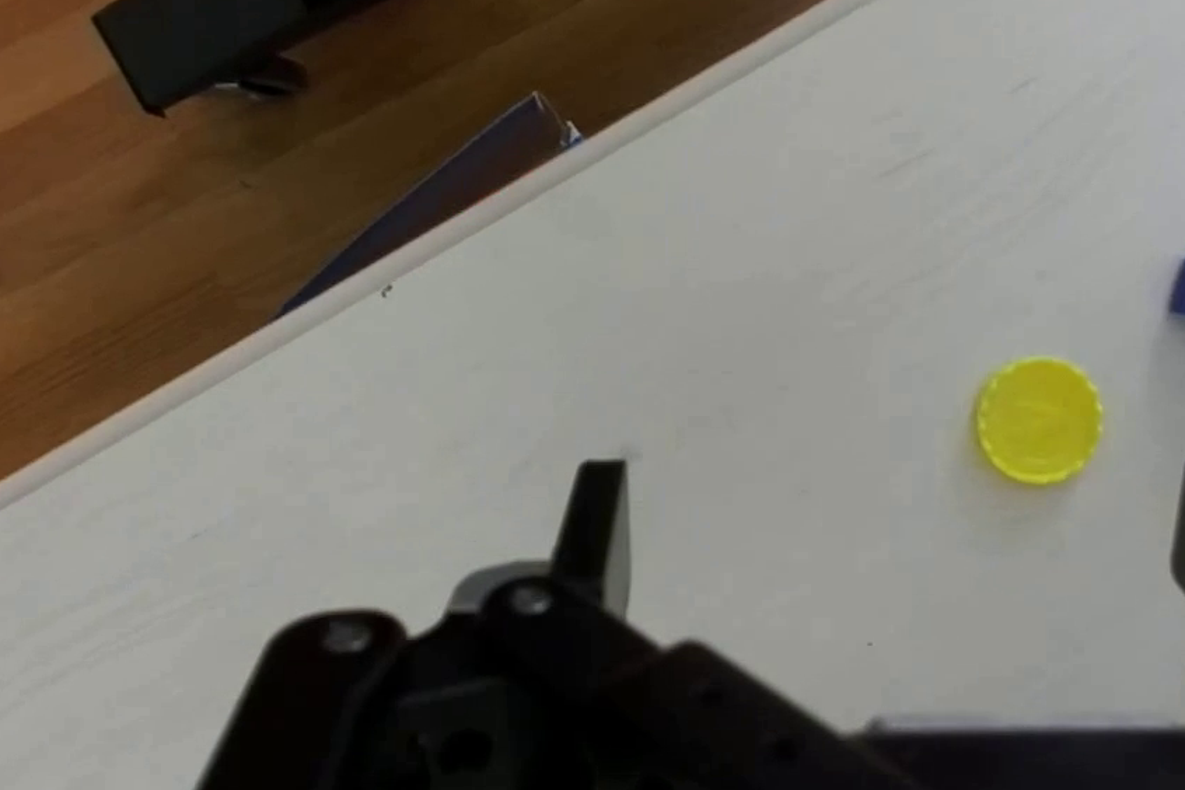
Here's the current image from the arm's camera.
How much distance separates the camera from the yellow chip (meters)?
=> 0.255 m
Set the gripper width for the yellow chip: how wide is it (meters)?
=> 0.031 m
